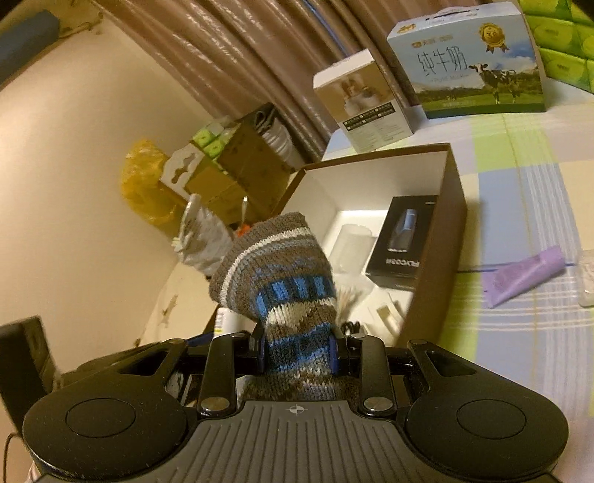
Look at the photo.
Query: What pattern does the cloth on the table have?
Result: The cloth has a plaid pattern of checks and stripes.
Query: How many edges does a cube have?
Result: Twelve edges
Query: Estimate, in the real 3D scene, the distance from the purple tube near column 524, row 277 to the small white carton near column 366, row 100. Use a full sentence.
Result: As the crow flies, the purple tube near column 524, row 277 to the small white carton near column 366, row 100 is 16.3 inches.
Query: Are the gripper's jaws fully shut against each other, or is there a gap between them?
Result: The jaws are partly open, with a gap filled by a knitted item.
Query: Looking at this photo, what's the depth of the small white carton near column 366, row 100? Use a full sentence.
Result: By my estimate, the small white carton near column 366, row 100 is 18.2 inches from the camera.
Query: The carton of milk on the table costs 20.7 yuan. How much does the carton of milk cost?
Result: The carton of milk costs 20.7 yuan.
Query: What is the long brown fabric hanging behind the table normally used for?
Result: Covering a window
